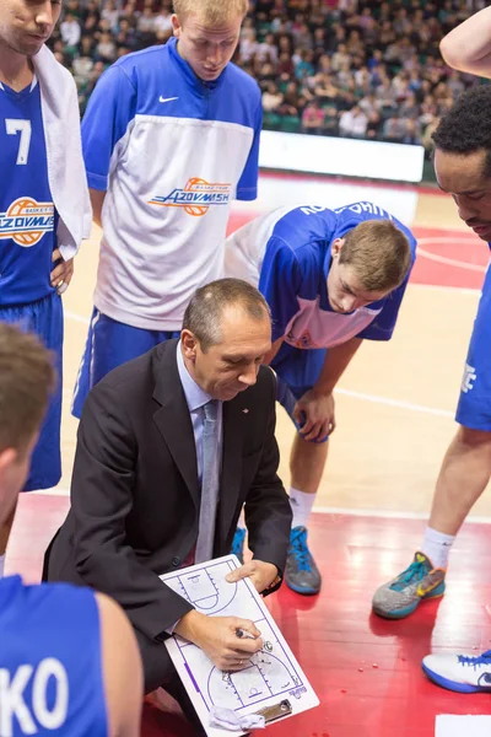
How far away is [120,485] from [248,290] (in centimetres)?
67

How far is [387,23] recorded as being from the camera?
21859 mm

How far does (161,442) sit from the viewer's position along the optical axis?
2.82 meters

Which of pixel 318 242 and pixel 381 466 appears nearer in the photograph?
pixel 318 242

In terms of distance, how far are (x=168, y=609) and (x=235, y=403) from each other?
25.8 inches

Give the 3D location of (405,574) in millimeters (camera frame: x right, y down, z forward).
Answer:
(655, 841, 3928)

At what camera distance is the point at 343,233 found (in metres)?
3.52

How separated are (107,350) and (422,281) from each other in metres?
6.10

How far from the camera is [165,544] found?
2914 mm

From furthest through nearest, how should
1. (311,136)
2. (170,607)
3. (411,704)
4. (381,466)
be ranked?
(311,136) > (381,466) > (411,704) > (170,607)

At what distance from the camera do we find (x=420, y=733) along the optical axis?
3.14 metres

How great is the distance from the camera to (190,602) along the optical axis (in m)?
2.73

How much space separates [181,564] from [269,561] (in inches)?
10.5

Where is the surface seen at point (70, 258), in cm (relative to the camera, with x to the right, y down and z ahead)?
(-61, -38, 332)

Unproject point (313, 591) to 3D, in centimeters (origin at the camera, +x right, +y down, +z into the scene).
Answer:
(28, 91, 393)

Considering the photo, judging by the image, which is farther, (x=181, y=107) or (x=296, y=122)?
(x=296, y=122)

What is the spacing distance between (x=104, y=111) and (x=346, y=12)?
20.3 metres

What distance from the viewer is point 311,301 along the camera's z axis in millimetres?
3625

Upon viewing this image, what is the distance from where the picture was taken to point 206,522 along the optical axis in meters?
2.94

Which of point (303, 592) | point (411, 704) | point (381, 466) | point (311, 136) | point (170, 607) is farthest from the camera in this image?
point (311, 136)

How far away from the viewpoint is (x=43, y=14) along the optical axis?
9.41 feet

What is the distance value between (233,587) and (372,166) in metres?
14.8

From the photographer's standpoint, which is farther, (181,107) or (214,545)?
(181,107)
